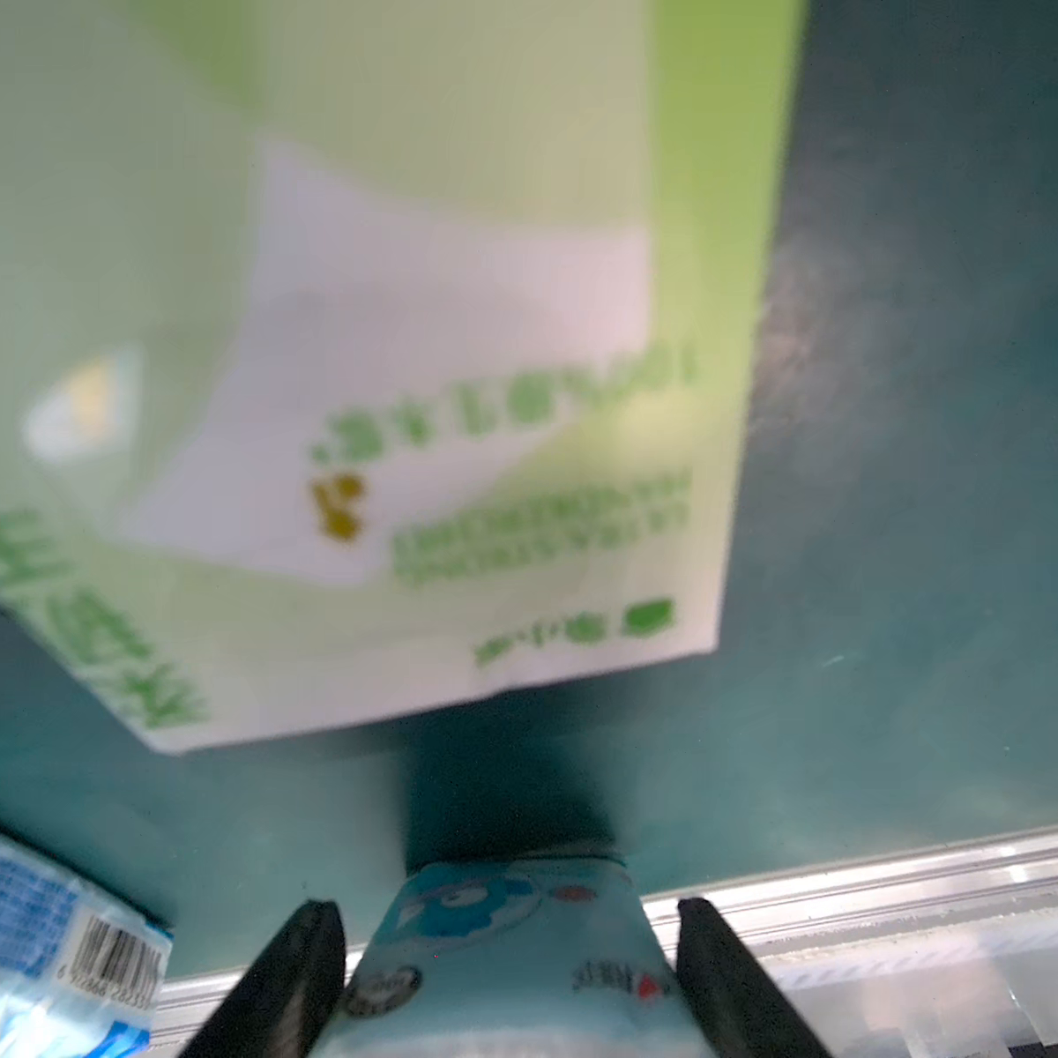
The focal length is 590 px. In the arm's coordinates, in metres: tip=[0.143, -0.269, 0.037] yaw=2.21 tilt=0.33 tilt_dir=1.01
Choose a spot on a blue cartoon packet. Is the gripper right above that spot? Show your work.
Blue cartoon packet: pixel (514, 957)
Where the gripper would land: (513, 903)
Gap right in the image: about -0.001 m
Gap up in the image: about -0.007 m
Image right, in the arm's axes = (cos(yaw), sin(yaw)) = (cos(2.21), sin(2.21)) = (-0.597, 0.803)
Image up, in the arm's axes = (-sin(yaw), cos(yaw)) = (-0.803, -0.597)
Move = gap right * image right + gap up * image up = -0.001 * (-0.597, 0.803) + (-0.007) * (-0.803, -0.597) = (0.006, 0.003) m
Target = tip + move = (0.143, -0.269) + (0.006, 0.003) = (0.149, -0.266) m
Distance to move = sqrt(0.006^2 + 0.003^2) = 0.007 m
Lined up (within 0.02 m)? 0.007 < 0.02, so yes
